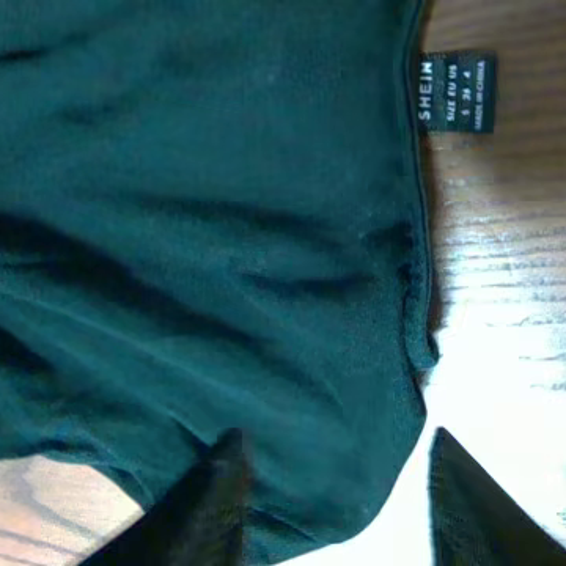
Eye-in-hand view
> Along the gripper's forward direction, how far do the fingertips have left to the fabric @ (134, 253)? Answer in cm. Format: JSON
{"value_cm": 9.7}
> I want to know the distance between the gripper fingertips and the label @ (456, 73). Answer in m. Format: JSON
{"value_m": 0.106}
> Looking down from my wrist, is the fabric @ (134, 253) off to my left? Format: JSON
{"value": true}
